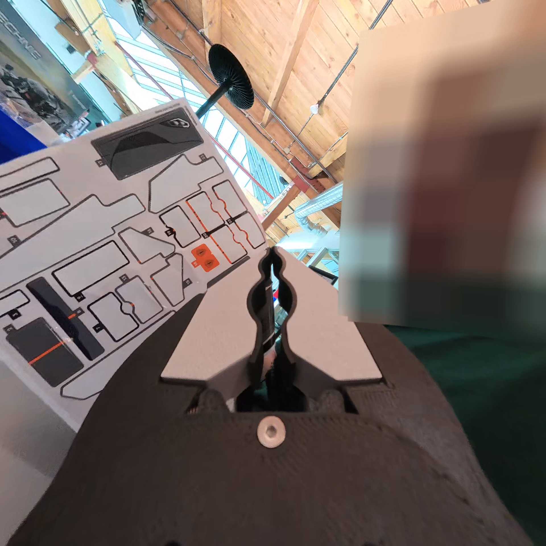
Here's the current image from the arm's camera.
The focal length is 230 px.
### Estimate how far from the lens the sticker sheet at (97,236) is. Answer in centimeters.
approximately 12.3 centimeters

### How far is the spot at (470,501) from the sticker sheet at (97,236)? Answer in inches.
approximately 6.5 inches

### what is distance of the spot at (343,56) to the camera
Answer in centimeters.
approximately 253.8 centimeters

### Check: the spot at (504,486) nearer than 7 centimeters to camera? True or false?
false

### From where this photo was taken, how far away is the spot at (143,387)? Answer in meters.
approximately 0.061 meters

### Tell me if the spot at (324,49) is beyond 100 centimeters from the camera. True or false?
true

